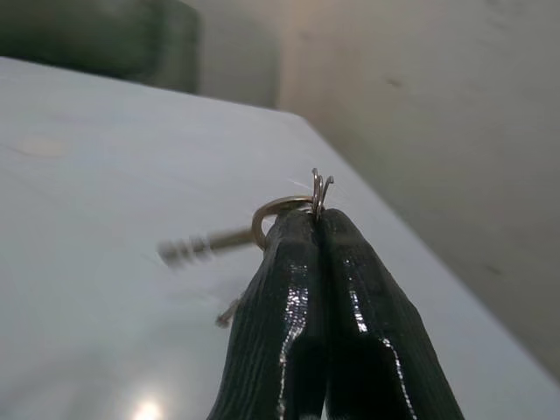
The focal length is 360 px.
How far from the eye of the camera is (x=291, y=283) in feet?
0.208

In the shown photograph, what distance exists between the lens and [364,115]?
32.71 inches

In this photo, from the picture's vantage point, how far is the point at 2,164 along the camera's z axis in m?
0.312

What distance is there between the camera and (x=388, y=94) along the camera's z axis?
0.800 meters

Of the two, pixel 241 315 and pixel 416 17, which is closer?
pixel 241 315

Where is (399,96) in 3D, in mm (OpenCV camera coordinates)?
(270, -243, 795)

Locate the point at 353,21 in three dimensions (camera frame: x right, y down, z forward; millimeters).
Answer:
(185, -462, 889)

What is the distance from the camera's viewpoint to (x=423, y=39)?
79.0 cm

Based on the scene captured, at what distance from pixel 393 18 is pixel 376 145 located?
0.290 metres

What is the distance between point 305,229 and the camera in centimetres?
8.4

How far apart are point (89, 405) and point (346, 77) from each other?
2.899 ft

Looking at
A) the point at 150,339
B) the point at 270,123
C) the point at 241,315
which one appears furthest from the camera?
the point at 270,123

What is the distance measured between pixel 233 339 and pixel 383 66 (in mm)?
854

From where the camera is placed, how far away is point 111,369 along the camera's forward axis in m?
0.168

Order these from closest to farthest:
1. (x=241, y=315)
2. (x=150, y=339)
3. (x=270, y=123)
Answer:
(x=241, y=315) < (x=150, y=339) < (x=270, y=123)

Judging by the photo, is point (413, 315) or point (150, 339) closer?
point (413, 315)

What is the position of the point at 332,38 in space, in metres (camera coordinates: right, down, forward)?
(0.146, -0.461, 0.982)

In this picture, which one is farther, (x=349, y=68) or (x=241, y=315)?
(x=349, y=68)

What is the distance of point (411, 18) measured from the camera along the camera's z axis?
0.793m

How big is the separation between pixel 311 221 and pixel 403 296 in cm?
3.1

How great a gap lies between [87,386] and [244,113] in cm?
65.2

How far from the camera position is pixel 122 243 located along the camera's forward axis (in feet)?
0.820

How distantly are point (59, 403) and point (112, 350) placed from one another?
0.031 metres
